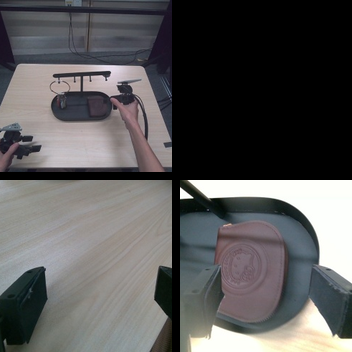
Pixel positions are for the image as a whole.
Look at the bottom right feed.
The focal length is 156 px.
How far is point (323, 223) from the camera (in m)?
0.175
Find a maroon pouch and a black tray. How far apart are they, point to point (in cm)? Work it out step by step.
Maroon pouch: at (252, 267), depth ≈ 16.6 cm
Black tray: at (306, 234), depth ≈ 17.9 cm
Offset across the image ≈ 7.3 cm
Depth offset = 17.9 − 16.6 = 1.3 cm
Distance = √(offset across the image² + depth offset²) = √(7.3² + 1.3²) = 7.4 cm
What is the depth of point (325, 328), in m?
0.152
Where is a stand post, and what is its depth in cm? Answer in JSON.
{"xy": [196, 193], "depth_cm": 18.6}
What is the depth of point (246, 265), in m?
0.169
